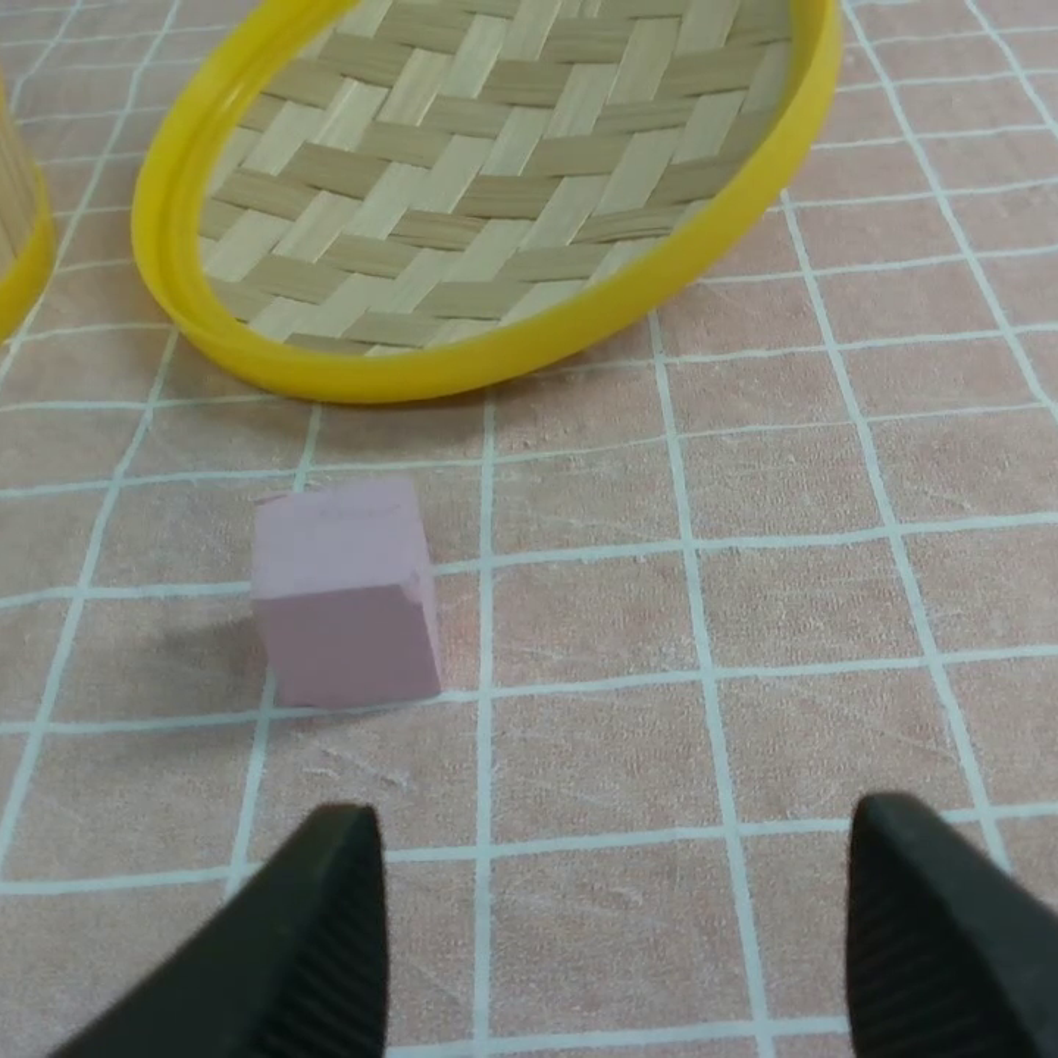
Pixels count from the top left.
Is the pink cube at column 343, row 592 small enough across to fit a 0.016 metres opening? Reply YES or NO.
NO

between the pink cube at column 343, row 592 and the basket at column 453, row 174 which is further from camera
The basket

